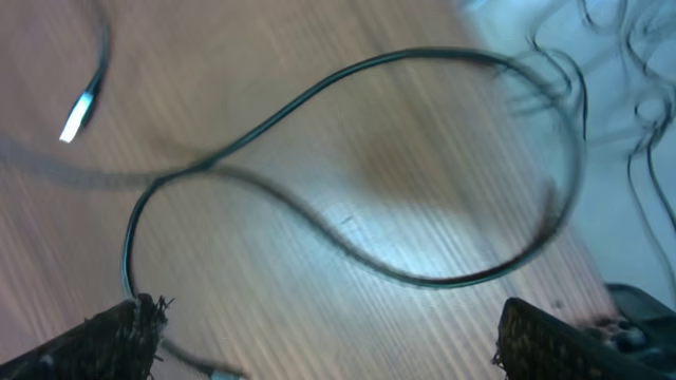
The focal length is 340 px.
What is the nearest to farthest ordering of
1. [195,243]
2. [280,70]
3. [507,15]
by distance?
[507,15], [280,70], [195,243]

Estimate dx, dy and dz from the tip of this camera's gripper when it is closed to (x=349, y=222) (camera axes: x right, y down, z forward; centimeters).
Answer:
(0.9, -1.3, 12.9)

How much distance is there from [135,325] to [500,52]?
21.0 centimetres

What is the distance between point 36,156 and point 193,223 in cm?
14.6

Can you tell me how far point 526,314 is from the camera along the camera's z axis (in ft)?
0.27

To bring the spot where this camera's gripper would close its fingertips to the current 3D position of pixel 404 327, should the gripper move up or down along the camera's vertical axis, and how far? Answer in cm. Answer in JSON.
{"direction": "down", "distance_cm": 5.7}

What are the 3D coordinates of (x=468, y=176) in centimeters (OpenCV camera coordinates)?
(8.0, -0.7, 20.4)

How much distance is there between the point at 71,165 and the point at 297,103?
0.19 meters

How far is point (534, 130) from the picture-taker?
19.3cm

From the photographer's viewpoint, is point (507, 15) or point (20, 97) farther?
point (20, 97)

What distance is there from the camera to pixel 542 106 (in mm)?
191

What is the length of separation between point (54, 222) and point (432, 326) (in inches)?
11.91

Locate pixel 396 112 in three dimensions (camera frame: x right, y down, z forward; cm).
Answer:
(3.7, -4.6, 20.8)

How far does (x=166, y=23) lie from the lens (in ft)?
0.76

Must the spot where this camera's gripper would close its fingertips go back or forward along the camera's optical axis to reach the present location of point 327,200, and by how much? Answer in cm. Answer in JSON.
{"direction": "forward", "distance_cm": 13.0}

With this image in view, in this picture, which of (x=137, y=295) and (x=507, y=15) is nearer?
(x=507, y=15)

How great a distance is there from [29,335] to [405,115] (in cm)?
36.8

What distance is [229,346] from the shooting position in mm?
256

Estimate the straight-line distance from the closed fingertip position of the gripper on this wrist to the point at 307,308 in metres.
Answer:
0.15

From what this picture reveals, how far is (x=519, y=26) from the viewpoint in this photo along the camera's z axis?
0.19 metres

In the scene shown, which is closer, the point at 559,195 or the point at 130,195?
the point at 559,195

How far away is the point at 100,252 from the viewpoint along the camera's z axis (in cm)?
27.0

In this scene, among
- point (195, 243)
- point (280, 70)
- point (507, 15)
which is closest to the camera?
point (507, 15)

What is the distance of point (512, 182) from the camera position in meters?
0.20

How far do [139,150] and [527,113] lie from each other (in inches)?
10.16

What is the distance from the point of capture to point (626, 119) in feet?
0.60

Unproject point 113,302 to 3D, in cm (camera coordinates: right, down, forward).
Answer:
(-17.9, 9.2, 27.4)
